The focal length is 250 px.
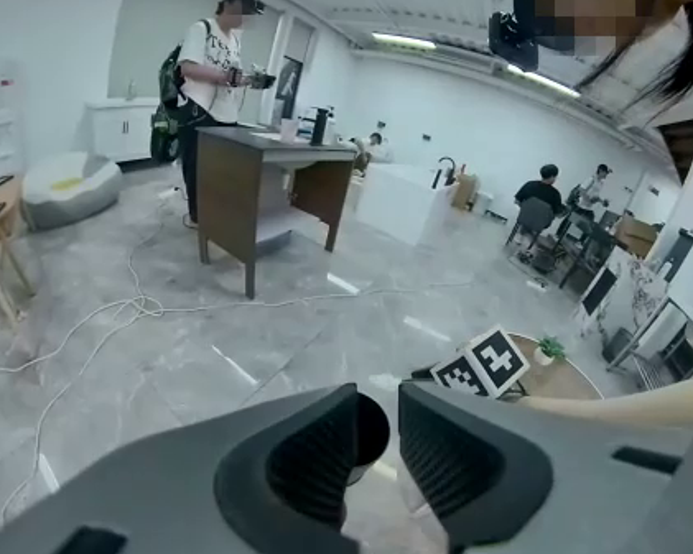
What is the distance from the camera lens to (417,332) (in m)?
1.302

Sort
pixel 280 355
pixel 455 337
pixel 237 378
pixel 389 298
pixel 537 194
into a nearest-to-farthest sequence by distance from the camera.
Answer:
pixel 237 378, pixel 280 355, pixel 455 337, pixel 389 298, pixel 537 194

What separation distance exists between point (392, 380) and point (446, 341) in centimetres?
45.1

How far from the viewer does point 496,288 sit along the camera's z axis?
1.926 m

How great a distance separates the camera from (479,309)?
1.605m

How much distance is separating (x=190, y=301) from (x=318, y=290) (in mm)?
672

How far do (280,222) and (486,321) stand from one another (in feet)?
4.938

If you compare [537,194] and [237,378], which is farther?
[537,194]

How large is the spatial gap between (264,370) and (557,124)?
5453mm

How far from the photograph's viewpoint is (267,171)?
1.471 metres

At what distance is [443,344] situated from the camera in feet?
4.143

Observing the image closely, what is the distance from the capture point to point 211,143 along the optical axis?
38.09 inches

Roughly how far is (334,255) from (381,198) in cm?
85.1

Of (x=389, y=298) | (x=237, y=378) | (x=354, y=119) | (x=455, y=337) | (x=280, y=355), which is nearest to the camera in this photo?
(x=237, y=378)

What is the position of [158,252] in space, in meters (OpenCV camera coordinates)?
(-1.148, -0.138, 1.344)

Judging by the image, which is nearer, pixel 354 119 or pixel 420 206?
pixel 420 206

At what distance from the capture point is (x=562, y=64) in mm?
1926

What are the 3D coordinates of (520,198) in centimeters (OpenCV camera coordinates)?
(229.2, -103.9, 272.7)

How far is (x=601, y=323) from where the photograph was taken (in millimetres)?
1435

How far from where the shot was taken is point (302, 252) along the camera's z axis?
1.707 m

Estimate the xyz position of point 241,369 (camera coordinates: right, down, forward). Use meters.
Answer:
(-0.413, 0.360, 0.920)

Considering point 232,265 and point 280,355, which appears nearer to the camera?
point 280,355

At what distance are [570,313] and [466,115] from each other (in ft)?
12.952
